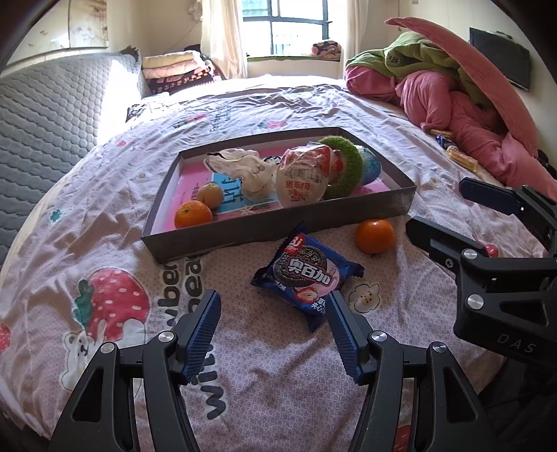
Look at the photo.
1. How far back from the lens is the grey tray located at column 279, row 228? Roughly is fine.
201 mm
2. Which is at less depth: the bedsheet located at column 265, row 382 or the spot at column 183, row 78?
the bedsheet located at column 265, row 382
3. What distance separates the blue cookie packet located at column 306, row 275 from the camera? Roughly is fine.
159 mm
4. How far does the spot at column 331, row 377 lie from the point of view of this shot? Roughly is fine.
119 mm
